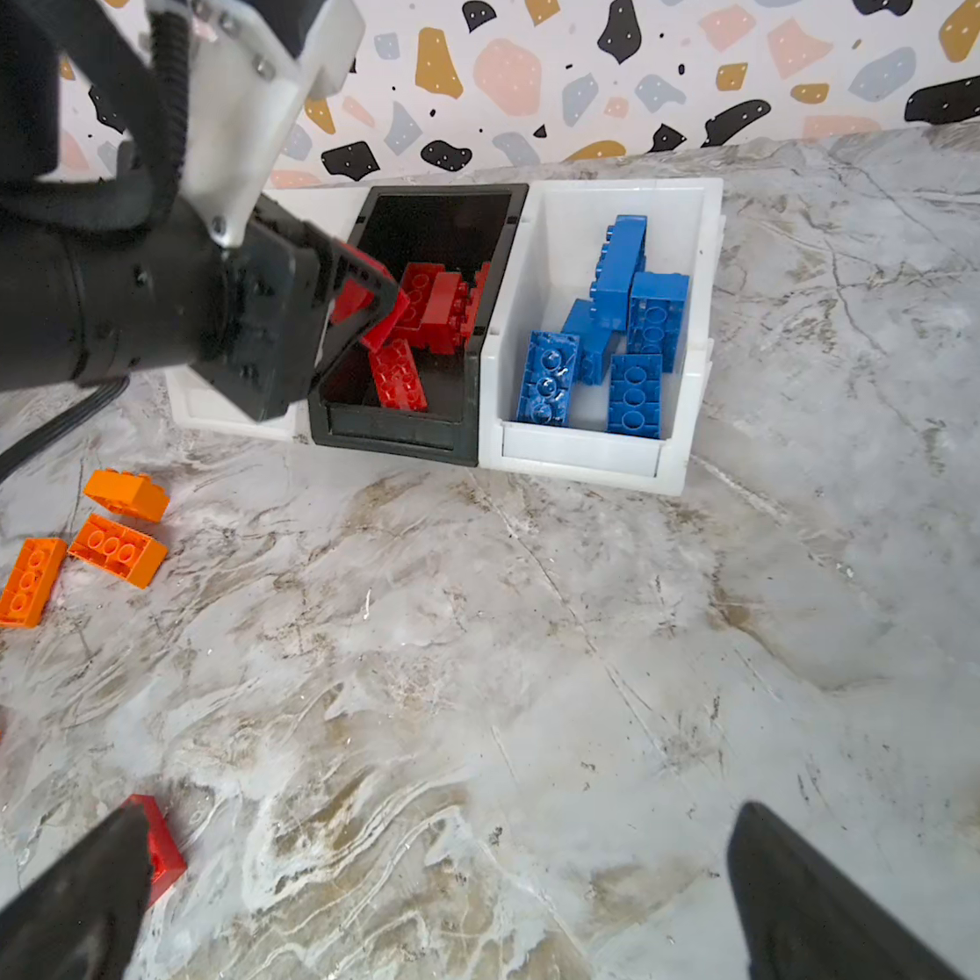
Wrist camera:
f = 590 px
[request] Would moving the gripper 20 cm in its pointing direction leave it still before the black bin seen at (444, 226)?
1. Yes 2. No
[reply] 1
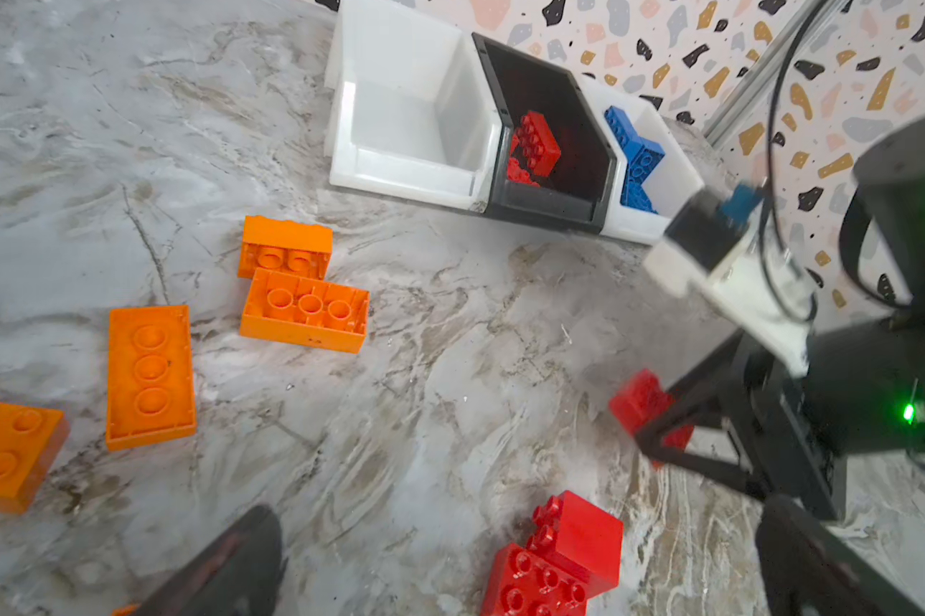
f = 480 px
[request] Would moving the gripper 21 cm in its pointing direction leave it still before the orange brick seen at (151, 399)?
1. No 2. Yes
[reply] 1
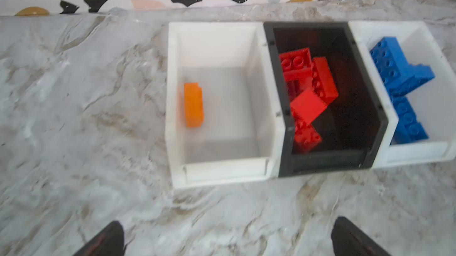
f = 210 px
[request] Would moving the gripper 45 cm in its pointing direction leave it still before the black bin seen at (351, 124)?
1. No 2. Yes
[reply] 1
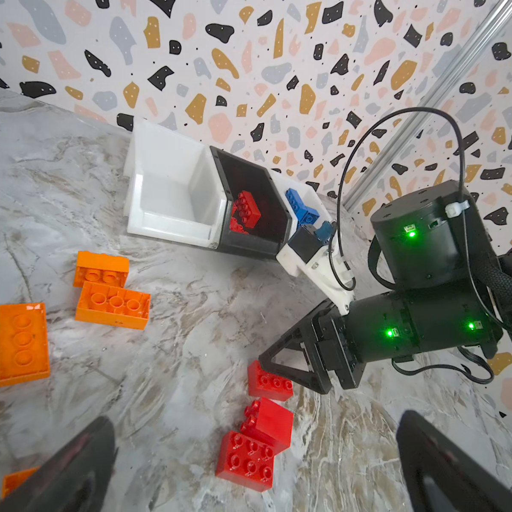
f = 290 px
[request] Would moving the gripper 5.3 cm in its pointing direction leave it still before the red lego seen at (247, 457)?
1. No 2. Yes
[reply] 2
